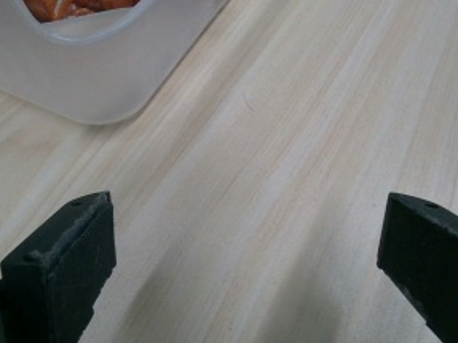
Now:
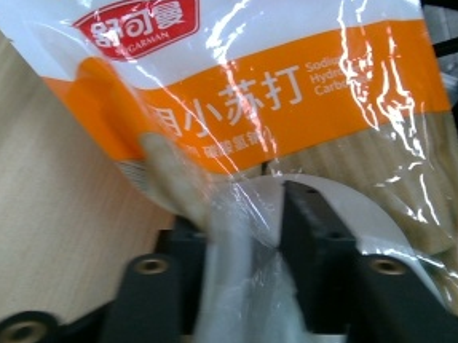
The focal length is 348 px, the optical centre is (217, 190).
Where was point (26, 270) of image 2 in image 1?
[303, 58]
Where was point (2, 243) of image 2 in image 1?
[289, 44]
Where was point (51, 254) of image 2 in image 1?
[317, 54]
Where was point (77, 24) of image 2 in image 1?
out of view
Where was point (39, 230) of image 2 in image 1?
[309, 42]
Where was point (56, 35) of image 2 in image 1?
out of view
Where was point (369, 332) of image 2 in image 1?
on the gripper
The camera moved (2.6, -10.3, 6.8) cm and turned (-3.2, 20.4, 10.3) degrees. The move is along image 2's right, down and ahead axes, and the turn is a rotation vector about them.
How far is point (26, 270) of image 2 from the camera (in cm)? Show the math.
Same point in image 1: (303, 58)
Lens distortion: small
Corrected for the turn = (303, 58) rotated by (3.2, -20.4, -10.3) degrees = (151, 35)
Shift in y = 35 - 270 = -235 px
Pixels from centre = 35 - 190 = -155 px
Depth = (focal length * move down - pixels from centre * move ahead) / shift = (348 * (-10.3) - (-155) * 6.8) / (-235) = (-3584.4 - (-1054)) / (-235) = -2530.4 / (-235) = 10.8 cm
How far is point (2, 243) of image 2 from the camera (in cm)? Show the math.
Same point in image 1: (289, 44)
Lens distortion: small
Corrected for the turn = (289, 44) rotated by (3.2, -20.4, -10.3) degrees = (135, 20)
Shift in y = 20 - 243 = -223 px
Pixels from centre = 20 - 190 = -170 px
Depth = (focal length * move down - pixels from centre * move ahead) / shift = (348 * (-10.3) - (-170) * 6.8) / (-223) = (-3584.4 - (-1156)) / (-223) = -2428.4 / (-223) = 10.9 cm
